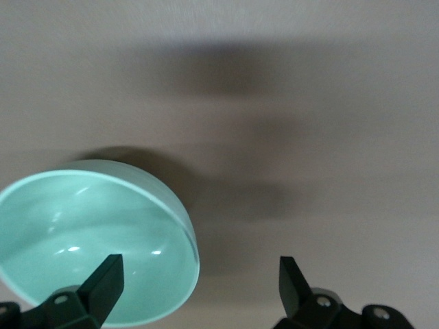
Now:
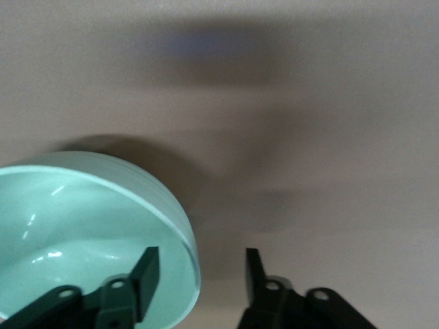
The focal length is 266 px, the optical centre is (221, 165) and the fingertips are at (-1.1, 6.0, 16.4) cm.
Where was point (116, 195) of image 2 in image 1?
[128, 192]
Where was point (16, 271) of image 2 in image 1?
[40, 262]
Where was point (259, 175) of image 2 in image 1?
[254, 176]
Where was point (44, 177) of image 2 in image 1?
[69, 181]
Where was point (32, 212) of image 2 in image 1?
[58, 210]
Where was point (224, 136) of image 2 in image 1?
[223, 144]
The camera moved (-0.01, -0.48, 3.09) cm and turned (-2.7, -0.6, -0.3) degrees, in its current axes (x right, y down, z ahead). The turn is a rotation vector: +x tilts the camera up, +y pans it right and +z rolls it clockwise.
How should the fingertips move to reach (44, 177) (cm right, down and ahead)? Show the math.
Same point in image 1: (69, 181)
Lens distortion: small
Corrected for the turn = (69, 181) rotated by (2.7, 0.6, 0.3) degrees = (73, 168)
Disparity in x = 73 - 44 = 29 px
Pixels from centre = 73 - 221 = -148 px
Depth = (focal length × move right - pixels from centre × move ahead) / disparity = (266 × (-0.01) - (-148) × 3.09) / 29 = (-2.66 - (-457.32)) / 29 = 454.66 / 29 = 15.7 cm
Right of the camera = (x - centre x) × depth / focal length = (44 - 221) × 15.7 / 266 = -10.4 cm
Down from the camera = (y - centre y) × depth / focal length = (177 - 165) × 15.7 / 266 = 0.7 cm
Offset = (right, down, depth) - fingertips = (-10.4, 0.7, 15.7) - (-1.1, 6.0, 16.4) = (-9.3, -5.3, -0.7) cm
Between the fingers? no
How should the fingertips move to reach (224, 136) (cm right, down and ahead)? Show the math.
Same point in image 1: (223, 144)
Lens distortion: small
Corrected for the turn = (223, 144) rotated by (2.7, 0.6, 0.3) degrees = (226, 131)
Disparity in y = 131 - 136 = -5 px, too small to triangulate
Estimated depth ≈ 16.2 cm
Right of the camera = (x - centre x) × depth / focal length = (224 - 221) × 16.2 / 266 = 0.2 cm
Down from the camera = (y - centre y) × depth / focal length = (136 - 165) × 16.2 / 266 = -1.8 cm
Offset = (right, down, depth) - fingertips = (0.2, -1.8, 16.2) - (-1.1, 6.0, 16.4) = (1.3, -7.8, -0.2) cm
Between the fingers? no
